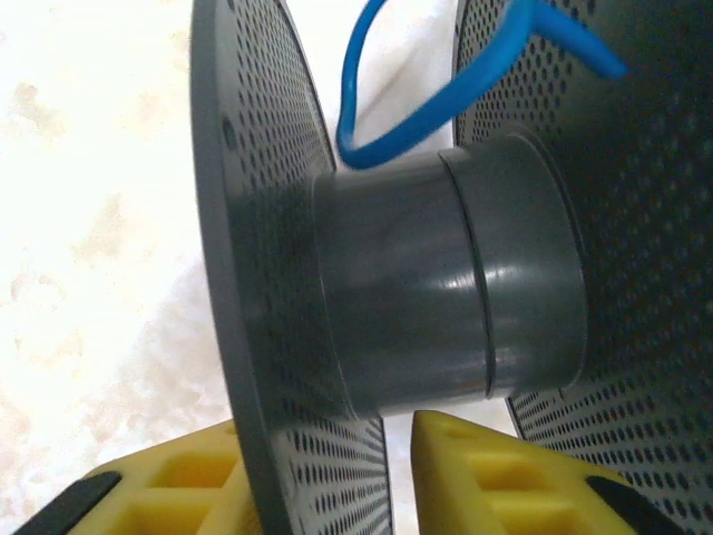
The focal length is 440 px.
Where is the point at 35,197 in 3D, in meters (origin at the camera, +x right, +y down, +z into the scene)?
(-0.187, -0.044, 0.258)

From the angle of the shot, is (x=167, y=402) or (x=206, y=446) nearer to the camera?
(x=206, y=446)

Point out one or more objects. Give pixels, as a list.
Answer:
- grey hub (446, 290)

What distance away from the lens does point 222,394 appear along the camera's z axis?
0.26 metres

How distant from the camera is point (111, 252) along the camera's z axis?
258 mm

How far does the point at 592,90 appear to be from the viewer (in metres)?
0.08

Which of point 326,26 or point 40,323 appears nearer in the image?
point 326,26

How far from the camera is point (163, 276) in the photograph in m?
0.26

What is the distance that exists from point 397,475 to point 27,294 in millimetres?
250

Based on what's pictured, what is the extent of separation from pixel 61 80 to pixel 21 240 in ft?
0.32

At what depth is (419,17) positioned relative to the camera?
0.23 meters

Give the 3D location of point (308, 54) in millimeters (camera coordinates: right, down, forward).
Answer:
(-22, -118, 238)

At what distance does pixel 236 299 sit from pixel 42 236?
0.28 meters

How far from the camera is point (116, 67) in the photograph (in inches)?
9.71

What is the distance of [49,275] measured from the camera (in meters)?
0.26

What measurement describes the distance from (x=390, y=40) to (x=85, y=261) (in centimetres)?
21.7

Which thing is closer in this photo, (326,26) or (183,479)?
(183,479)

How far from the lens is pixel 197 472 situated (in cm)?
7.4
